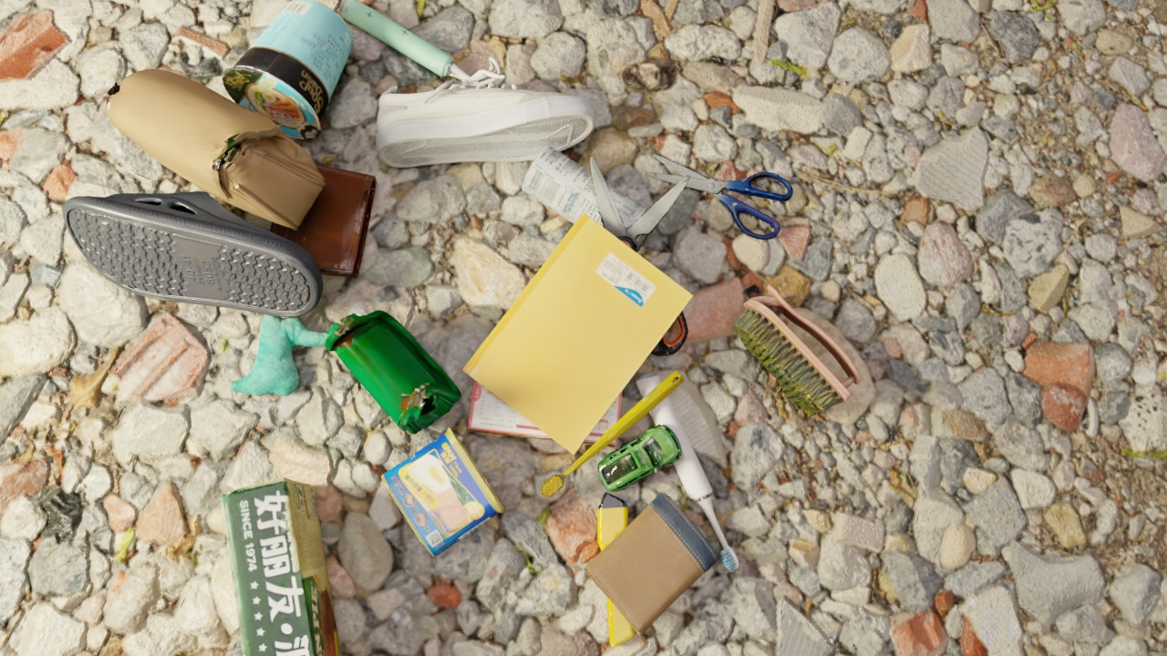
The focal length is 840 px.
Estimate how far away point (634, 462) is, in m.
0.845
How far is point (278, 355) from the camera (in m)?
0.854
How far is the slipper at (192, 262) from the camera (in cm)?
86.2
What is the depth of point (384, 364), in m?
0.795
